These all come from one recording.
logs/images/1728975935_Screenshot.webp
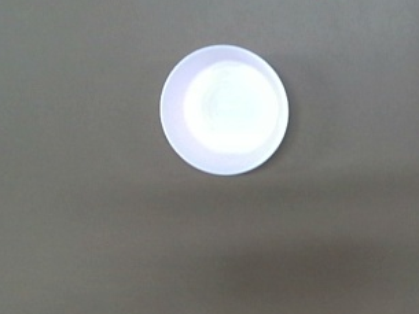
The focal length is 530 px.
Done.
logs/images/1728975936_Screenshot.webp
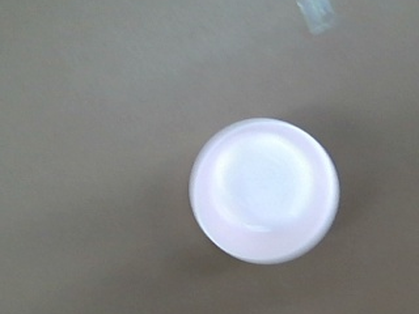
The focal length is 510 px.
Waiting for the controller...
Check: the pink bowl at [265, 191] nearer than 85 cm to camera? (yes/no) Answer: yes
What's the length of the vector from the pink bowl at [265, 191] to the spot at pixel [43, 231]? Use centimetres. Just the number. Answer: 20.4
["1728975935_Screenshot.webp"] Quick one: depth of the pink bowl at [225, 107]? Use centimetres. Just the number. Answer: 53.6
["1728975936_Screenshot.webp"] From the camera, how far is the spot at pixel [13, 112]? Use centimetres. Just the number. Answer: 45.6
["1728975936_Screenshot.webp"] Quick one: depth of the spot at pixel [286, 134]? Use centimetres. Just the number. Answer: 44.1
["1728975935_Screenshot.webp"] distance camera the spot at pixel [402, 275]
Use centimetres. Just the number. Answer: 53.2
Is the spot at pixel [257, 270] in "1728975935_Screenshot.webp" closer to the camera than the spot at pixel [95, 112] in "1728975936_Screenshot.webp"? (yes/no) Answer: no
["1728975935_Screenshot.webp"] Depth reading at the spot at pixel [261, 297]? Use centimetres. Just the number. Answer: 56.4
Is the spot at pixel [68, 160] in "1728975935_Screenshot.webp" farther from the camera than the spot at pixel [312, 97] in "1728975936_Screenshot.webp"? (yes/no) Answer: yes
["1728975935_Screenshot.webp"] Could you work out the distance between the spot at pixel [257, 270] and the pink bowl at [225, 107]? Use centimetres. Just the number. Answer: 17.5
